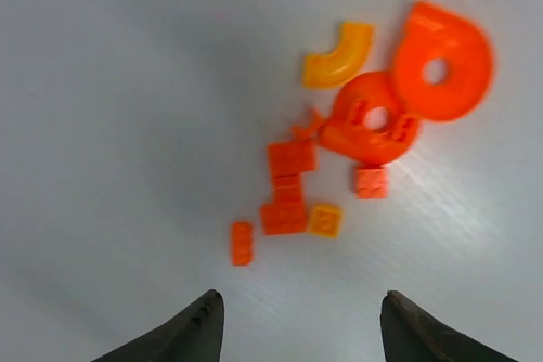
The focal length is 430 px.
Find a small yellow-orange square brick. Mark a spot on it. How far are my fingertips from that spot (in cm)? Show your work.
Where the fingertips would meet: pixel (301, 302), depth ≈ 14.9 cm
Small yellow-orange square brick: pixel (327, 216), depth ≈ 23.1 cm
Ahead = object depth - fingertip depth = 23.1 - 14.9 = 8.2 cm
Right of the fingertips ≈ 1.3 cm
Down from the fingertips ≈ -3.3 cm
Distance = sqrt(ahead^2 + right^2 + down^2) = sqrt(8.2^2 + 1.3^2 + (-3.3)^2) = 8.9 cm
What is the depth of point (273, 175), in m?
0.225
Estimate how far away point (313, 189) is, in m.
0.235
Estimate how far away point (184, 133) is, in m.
0.225
